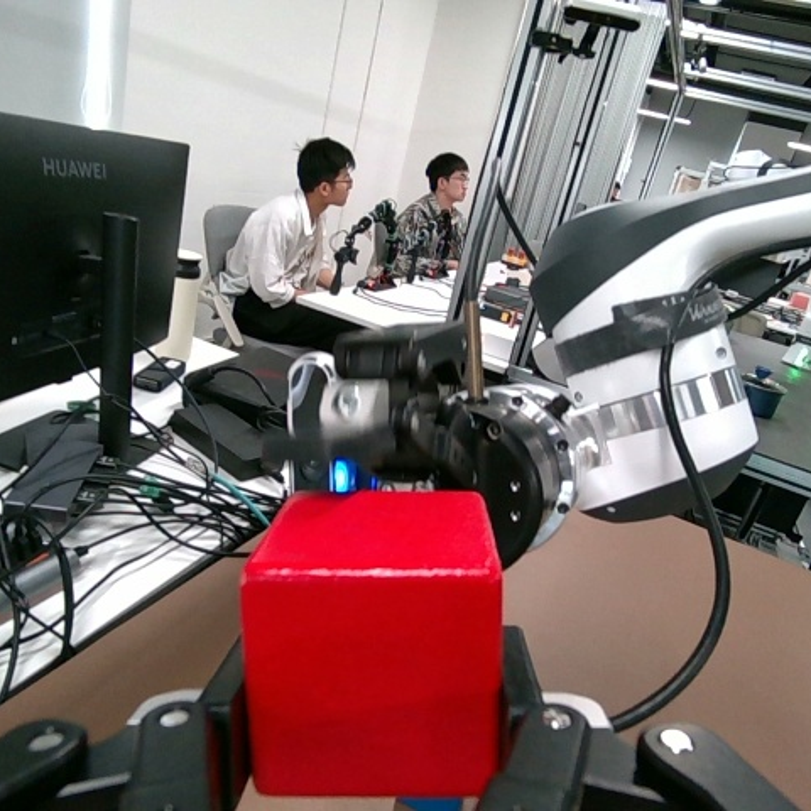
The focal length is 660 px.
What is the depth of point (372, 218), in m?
2.447
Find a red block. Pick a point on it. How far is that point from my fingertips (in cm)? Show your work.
Where the fingertips would meet: pixel (381, 660), depth ≈ 16.4 cm
Red block: pixel (370, 590), depth ≈ 12.0 cm
Forward = object depth - fingertip depth = 12.0 - 16.4 = -4.4 cm
Right of the fingertips ≈ 0.1 cm
Down from the fingertips ≈ -3.0 cm
Total distance = √(forward² + right² + down²) = √((-4.4)² + 0.1² + (-3.0)²) = 5.3 cm
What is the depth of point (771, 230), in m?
0.342
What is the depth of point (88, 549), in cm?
70.7
